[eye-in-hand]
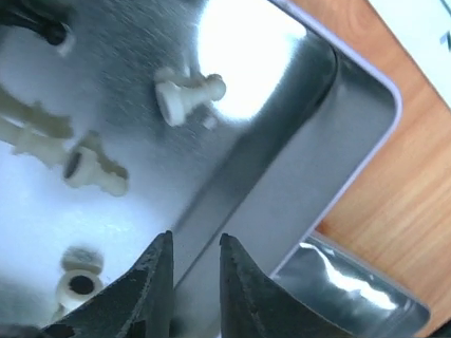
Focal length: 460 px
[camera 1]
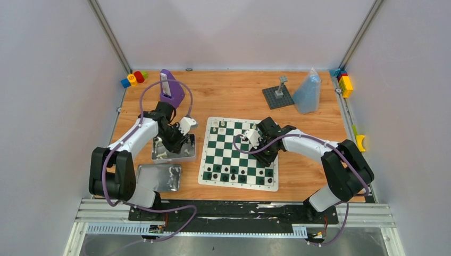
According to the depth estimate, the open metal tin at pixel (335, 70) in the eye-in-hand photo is 7.1 inches from the camera.
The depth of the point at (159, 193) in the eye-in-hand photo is 7.5 inches.
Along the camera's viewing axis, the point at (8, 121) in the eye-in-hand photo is 6.4 inches out.
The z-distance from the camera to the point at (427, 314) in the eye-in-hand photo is 9.7 inches.
